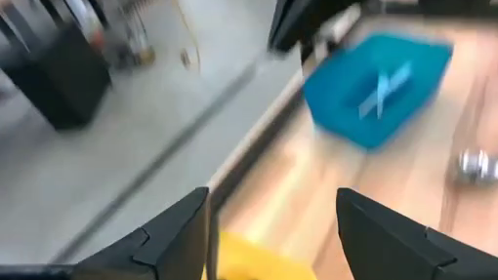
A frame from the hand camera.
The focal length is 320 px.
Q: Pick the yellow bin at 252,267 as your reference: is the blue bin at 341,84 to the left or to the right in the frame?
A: right
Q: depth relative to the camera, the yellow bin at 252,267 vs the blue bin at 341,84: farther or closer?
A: closer
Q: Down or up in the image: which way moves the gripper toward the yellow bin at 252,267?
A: down
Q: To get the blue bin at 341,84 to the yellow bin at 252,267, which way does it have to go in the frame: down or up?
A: down
